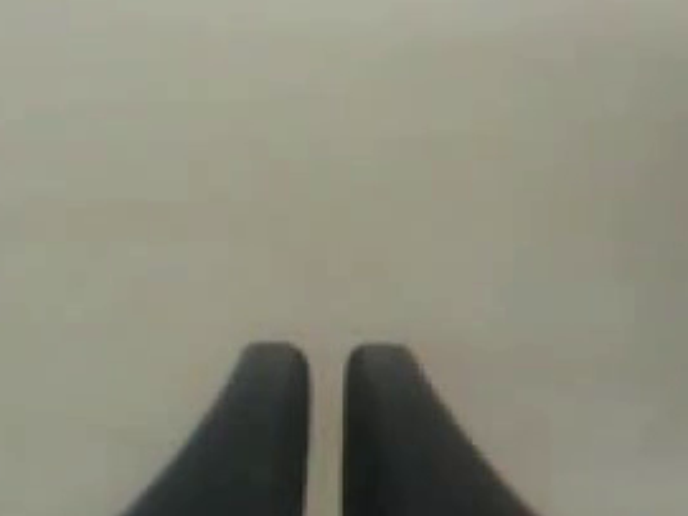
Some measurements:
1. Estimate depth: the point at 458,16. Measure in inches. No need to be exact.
about 20 inches
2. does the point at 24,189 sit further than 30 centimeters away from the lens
yes
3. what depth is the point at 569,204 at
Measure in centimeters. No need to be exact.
about 41 centimeters
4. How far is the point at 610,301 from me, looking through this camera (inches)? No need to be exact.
about 15 inches
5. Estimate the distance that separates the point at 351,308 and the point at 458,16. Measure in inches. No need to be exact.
about 7 inches
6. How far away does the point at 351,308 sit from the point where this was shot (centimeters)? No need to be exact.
about 37 centimeters
